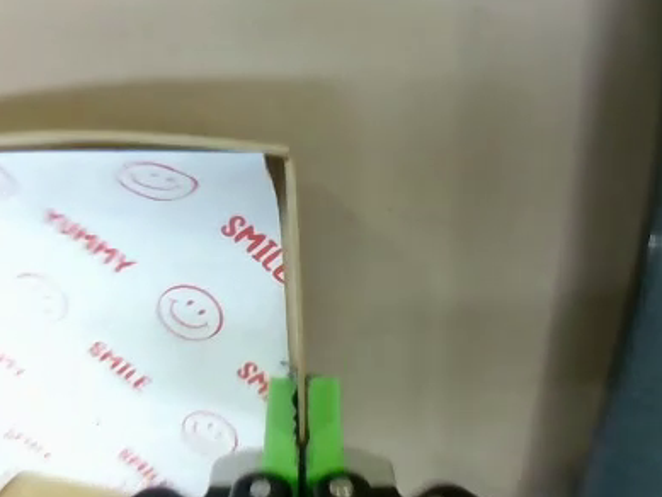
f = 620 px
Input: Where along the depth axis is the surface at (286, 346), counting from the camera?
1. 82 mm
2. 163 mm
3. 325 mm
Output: 2
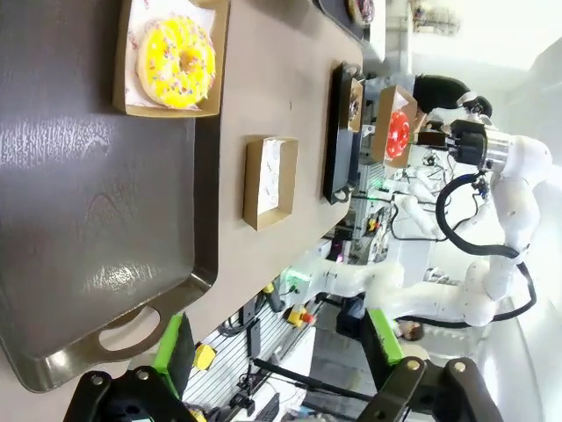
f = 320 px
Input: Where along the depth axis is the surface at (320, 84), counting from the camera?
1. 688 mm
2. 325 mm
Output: 1
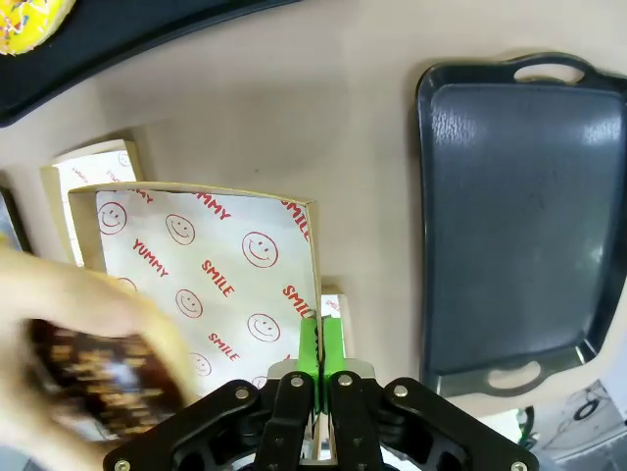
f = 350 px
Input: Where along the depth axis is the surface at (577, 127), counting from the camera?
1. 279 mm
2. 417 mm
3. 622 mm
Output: 1
